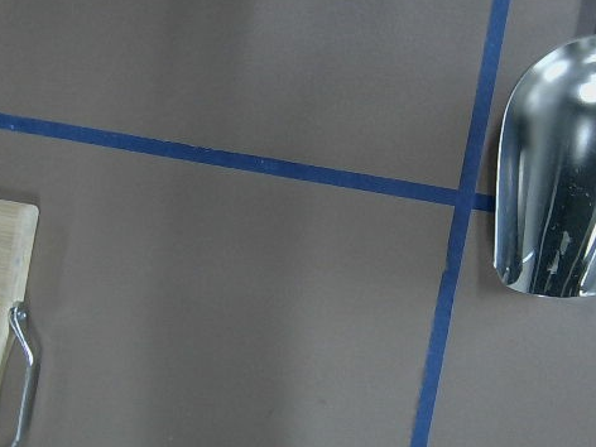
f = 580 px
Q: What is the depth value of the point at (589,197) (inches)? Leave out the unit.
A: 12.8
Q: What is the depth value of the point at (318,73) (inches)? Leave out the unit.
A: 14.2
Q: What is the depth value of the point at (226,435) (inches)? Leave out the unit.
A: 14.4
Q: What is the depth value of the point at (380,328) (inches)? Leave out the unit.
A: 14.1
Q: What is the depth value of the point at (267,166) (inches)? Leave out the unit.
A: 14.3
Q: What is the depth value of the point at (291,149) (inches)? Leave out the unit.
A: 14.2
